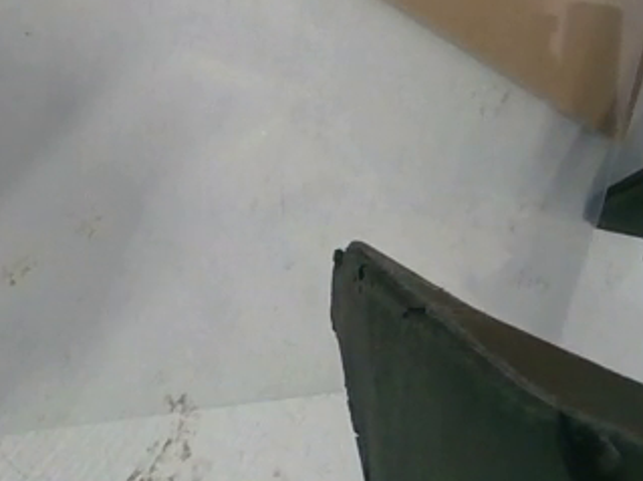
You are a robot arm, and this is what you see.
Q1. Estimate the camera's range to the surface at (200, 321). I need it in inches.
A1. Roughly 8.6 inches from the viewpoint.

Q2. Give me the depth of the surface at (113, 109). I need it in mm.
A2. It's roughly 178 millimetres from the lens.

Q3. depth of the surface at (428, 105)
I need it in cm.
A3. I'd estimate 27.4 centimetres.

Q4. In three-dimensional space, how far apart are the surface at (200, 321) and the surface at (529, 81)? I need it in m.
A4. Looks like 0.159 metres.

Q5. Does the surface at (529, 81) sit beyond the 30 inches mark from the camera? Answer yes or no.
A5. No

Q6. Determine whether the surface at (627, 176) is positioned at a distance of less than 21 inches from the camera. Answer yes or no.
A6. Yes

